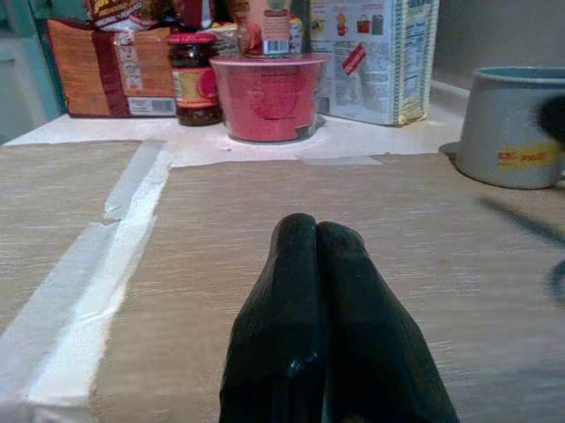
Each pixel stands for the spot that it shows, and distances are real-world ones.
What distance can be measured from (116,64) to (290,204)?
36.6 cm

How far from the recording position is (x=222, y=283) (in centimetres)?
18.2

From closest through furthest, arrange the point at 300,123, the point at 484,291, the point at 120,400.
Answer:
the point at 120,400 → the point at 484,291 → the point at 300,123

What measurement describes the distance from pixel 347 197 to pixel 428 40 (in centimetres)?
27.4

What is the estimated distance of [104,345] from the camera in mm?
147

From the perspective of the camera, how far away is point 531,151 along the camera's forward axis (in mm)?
258

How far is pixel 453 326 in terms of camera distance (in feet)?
0.51

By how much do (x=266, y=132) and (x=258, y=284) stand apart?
1.063ft

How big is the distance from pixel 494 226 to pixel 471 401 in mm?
125

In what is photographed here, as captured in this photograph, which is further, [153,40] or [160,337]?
[153,40]

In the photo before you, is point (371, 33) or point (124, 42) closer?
point (371, 33)

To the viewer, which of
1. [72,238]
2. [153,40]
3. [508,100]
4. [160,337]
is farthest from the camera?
[153,40]

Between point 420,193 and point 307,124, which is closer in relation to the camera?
point 420,193

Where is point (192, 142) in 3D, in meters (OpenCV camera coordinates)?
(-0.106, -0.077, 0.405)

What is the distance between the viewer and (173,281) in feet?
0.60

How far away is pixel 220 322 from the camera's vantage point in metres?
0.16

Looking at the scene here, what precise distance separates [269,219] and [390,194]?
97mm

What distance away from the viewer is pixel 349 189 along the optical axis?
0.919ft

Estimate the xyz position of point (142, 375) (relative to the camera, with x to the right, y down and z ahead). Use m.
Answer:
(-0.054, 0.063, 0.135)

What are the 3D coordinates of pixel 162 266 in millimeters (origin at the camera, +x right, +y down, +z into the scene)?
(-67, 31, 195)

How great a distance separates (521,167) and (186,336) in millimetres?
259

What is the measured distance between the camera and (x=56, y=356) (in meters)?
0.14

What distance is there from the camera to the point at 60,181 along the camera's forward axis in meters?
0.30
